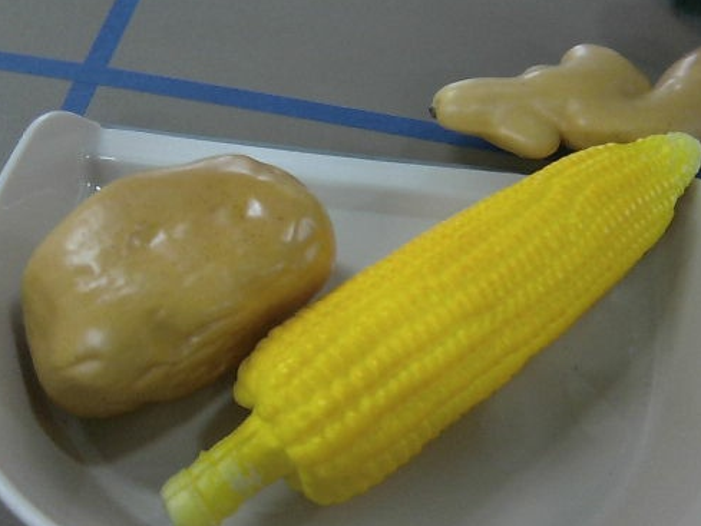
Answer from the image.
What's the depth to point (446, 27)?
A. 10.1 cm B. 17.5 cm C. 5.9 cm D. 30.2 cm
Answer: D
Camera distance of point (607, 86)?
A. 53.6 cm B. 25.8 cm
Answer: B
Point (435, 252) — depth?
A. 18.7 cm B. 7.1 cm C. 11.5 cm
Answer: A
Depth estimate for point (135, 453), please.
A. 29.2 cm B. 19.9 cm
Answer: B
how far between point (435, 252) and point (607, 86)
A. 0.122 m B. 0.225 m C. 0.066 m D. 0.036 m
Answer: A
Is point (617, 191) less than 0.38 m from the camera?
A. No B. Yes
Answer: B
